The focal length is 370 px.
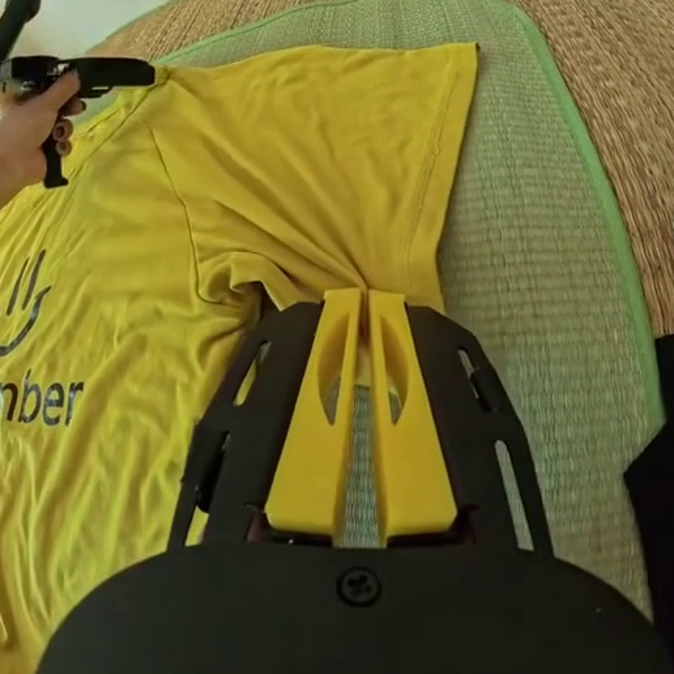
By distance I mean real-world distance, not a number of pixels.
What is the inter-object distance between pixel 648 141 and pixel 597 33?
138 mm

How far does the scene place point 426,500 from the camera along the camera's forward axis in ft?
0.210

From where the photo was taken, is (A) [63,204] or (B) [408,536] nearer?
(B) [408,536]

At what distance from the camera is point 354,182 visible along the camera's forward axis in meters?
0.205

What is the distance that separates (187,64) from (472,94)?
340 millimetres

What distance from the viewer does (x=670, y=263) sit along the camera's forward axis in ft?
0.459

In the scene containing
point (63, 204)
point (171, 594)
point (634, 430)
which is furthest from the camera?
point (63, 204)

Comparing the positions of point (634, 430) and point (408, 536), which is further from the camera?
point (634, 430)

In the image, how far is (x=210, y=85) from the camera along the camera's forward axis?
285 millimetres

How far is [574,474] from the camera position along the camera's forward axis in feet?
0.436

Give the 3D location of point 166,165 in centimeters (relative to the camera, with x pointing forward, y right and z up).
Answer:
(26.7, -14.5, 13.9)

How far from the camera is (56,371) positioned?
0.241 meters

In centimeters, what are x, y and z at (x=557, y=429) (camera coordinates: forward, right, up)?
(14.1, 9.5, -4.2)

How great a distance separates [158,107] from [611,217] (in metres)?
0.401

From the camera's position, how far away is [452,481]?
0.066 metres

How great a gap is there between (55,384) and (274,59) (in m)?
0.326

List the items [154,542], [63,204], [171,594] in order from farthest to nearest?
[63,204] > [154,542] > [171,594]

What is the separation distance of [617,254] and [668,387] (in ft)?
0.239

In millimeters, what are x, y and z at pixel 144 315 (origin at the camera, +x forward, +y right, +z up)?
(227, -129, 12)

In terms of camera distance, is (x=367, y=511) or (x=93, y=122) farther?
(x=93, y=122)

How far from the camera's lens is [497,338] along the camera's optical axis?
160mm

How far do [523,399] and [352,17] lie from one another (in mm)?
370

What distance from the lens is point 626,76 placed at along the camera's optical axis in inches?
6.78
